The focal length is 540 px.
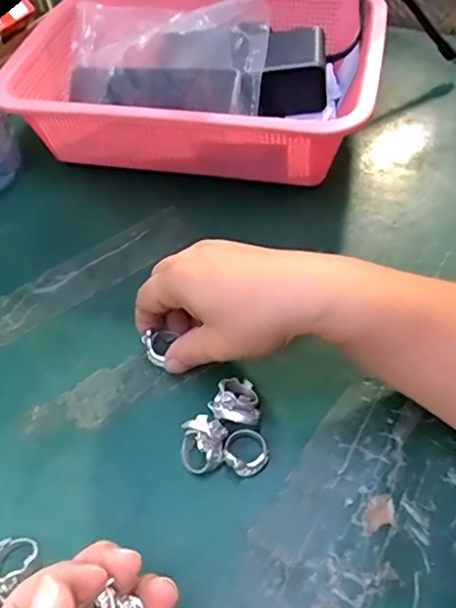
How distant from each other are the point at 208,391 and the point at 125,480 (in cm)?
7.1

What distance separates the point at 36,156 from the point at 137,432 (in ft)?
0.936

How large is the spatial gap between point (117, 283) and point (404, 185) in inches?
9.53

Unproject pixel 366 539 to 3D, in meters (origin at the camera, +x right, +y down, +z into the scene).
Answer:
(0.071, 0.121, 0.282)

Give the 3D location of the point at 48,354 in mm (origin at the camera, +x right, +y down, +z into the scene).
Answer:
(-120, 33, 361)

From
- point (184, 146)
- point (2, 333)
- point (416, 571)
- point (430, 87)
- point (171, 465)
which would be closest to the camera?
point (416, 571)

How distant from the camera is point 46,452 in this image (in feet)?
1.060

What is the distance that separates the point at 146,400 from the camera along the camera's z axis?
1.114 ft

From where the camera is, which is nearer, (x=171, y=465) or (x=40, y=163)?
(x=171, y=465)

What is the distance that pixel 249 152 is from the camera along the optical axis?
16.38 inches

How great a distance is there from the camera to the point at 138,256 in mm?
421

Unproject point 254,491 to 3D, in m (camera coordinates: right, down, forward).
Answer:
(0.015, 0.103, 0.301)

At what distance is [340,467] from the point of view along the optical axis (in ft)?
1.006

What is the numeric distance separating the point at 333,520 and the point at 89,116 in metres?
0.328

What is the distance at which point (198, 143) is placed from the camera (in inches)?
16.25

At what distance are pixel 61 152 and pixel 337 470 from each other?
343 millimetres

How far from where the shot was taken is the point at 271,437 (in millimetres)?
321

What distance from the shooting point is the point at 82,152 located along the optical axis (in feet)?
1.510

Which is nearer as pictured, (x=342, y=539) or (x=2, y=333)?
(x=342, y=539)

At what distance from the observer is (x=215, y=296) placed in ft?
0.914

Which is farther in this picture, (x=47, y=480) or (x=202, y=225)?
(x=202, y=225)

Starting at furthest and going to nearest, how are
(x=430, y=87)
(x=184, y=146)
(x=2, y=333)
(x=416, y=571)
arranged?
(x=430, y=87), (x=184, y=146), (x=2, y=333), (x=416, y=571)

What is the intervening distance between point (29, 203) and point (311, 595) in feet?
1.203
